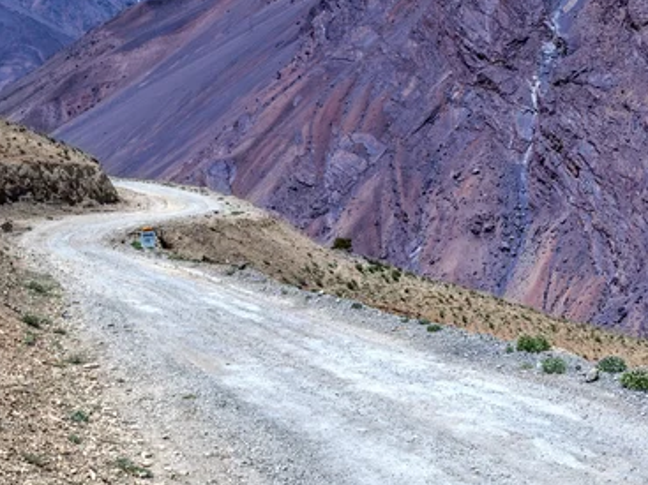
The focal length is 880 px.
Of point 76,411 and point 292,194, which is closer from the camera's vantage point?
point 76,411

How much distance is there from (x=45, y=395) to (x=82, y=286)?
9.91 metres

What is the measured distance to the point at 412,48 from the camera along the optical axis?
78.8 m

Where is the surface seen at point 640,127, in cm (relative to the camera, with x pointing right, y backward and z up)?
(2180, -6155, 794)

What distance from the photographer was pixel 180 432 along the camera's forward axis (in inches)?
471

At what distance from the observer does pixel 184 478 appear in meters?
10.4

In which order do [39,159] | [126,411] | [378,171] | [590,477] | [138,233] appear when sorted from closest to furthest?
[590,477]
[126,411]
[138,233]
[39,159]
[378,171]

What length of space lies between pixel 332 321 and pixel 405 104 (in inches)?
2275

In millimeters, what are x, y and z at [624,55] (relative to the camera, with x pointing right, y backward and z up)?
(21664, -64242, 13537)

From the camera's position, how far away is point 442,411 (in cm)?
1300

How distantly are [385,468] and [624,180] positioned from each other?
53974 mm

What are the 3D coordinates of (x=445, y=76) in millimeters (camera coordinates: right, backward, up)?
(10316, -74835, 14089)

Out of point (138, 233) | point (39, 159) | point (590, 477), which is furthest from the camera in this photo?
point (39, 159)

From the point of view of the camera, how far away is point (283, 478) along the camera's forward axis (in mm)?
10496

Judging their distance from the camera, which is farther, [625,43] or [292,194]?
[292,194]

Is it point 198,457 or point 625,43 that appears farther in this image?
point 625,43

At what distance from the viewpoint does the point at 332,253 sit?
44233 mm

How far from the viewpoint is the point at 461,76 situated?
7326cm

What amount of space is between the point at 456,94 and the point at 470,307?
37.9m

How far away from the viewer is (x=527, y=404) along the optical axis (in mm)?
13450

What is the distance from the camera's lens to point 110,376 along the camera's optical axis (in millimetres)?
14448

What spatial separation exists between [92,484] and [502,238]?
185ft

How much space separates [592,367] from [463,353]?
2.40 meters
